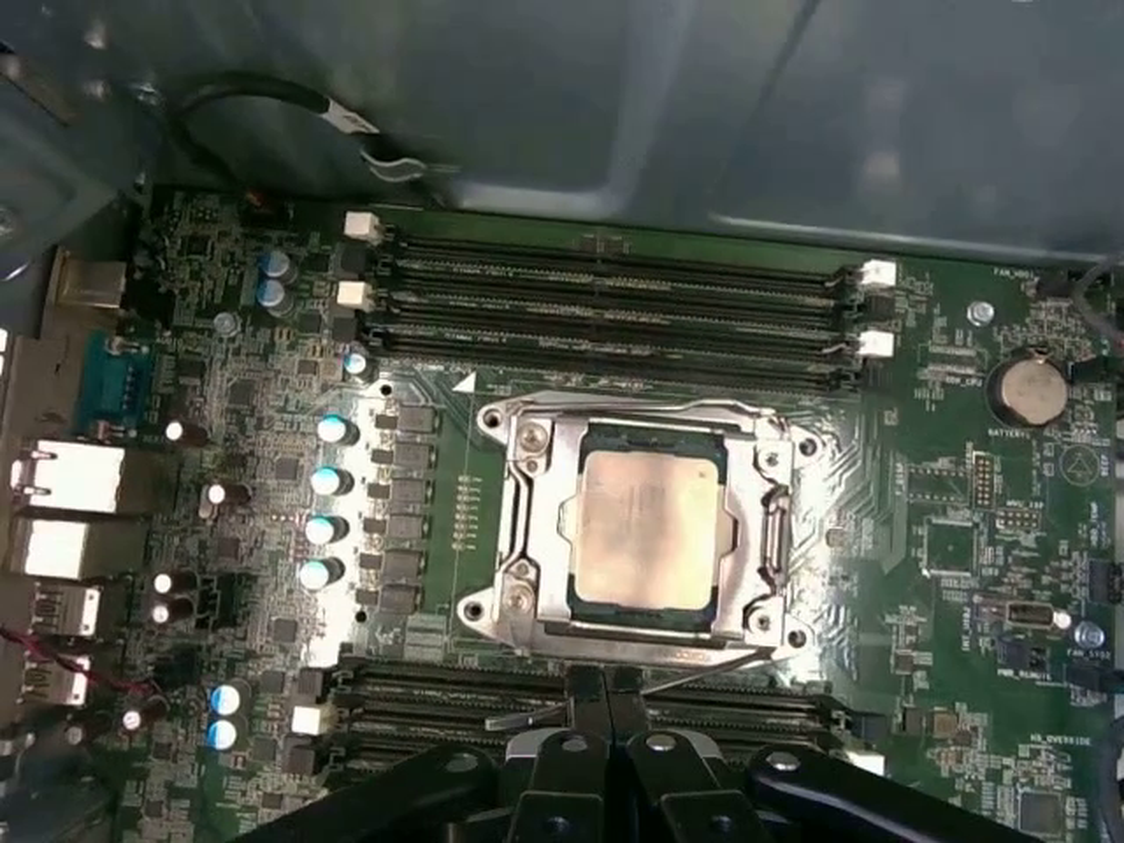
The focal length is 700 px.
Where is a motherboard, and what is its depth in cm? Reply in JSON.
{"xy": [485, 452], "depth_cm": 20.5}
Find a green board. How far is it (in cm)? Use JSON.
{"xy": [945, 513], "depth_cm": 20.7}
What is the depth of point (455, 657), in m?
0.20
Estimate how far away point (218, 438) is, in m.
0.20
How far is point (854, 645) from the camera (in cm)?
20.2
